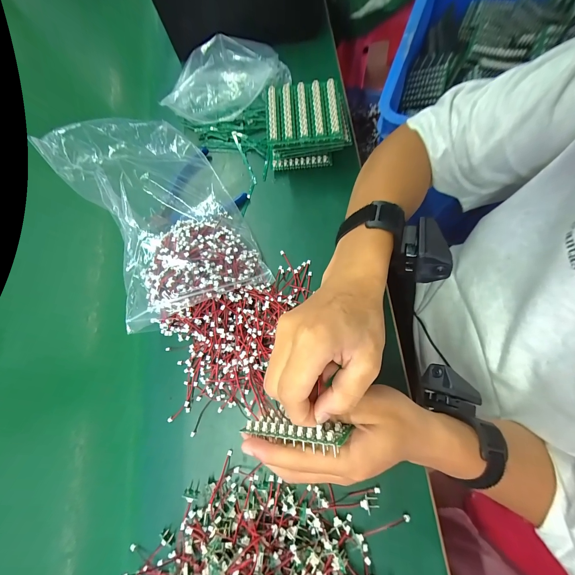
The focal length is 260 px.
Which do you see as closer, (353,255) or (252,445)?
(252,445)

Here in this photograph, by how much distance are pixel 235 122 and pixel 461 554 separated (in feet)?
3.31

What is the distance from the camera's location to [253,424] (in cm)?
20.6

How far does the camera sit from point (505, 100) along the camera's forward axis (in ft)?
0.72

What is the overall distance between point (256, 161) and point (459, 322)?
37.6cm

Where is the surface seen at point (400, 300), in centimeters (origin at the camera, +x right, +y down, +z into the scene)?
(18.7, 2.2, 42.6)

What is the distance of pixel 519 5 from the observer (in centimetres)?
59.7

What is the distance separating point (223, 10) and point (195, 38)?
134 millimetres

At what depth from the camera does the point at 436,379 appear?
0.26 m

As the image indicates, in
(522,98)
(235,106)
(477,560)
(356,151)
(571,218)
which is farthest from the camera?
(477,560)

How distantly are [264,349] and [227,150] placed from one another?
0.968 ft

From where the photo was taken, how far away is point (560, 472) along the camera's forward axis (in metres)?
0.23

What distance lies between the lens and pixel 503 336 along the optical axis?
0.30 metres

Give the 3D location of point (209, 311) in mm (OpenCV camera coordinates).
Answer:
(-86, 26, 281)

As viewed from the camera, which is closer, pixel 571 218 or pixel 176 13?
pixel 571 218

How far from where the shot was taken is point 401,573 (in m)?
0.24

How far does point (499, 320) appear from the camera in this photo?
0.31 m

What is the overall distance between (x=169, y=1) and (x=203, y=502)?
2.067ft

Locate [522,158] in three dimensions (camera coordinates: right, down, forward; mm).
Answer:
(204, -112, 224)

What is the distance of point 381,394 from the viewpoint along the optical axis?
0.658 ft

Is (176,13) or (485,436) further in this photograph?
(176,13)

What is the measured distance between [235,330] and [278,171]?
223 millimetres

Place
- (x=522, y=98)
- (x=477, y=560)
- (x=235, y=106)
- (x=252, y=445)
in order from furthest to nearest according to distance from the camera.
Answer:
(x=477, y=560) → (x=235, y=106) → (x=522, y=98) → (x=252, y=445)
